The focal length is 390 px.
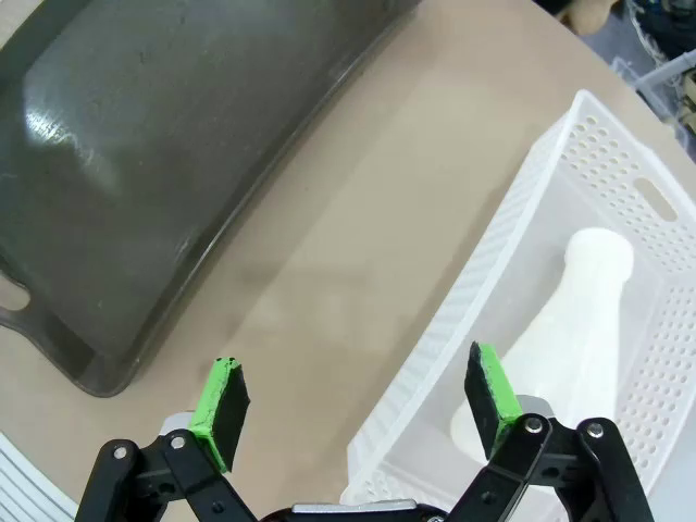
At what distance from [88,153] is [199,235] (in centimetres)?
11.0

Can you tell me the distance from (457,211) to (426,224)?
0.03m

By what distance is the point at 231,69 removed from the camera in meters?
0.25

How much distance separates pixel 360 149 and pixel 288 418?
185 mm

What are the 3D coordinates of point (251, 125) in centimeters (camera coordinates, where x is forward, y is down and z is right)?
(24.8, -9.7, -6.6)

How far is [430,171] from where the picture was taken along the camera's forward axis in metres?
0.27

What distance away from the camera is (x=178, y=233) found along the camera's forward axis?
23.7cm

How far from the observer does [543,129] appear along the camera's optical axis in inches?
11.19

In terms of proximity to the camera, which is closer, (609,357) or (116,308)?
(609,357)

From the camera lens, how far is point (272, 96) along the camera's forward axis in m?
0.25

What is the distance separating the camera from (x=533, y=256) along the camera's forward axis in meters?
0.27

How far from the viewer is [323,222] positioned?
0.25 metres

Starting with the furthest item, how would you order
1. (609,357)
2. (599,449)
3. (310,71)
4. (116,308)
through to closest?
(310,71) → (116,308) → (609,357) → (599,449)

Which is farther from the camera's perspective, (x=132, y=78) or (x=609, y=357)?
(x=132, y=78)

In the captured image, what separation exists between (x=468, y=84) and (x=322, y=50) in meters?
0.12

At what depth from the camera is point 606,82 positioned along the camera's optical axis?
30.1 cm

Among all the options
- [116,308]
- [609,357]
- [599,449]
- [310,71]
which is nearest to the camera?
[599,449]

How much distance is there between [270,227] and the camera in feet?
0.82

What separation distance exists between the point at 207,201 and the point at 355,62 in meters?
0.14

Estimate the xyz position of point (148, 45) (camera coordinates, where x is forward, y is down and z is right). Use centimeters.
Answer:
(24.3, -17.4, -15.5)

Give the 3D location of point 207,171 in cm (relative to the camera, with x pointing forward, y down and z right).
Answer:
(24.2, -6.5, -9.3)

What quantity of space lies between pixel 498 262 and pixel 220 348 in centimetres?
17.3

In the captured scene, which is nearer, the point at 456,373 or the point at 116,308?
the point at 116,308
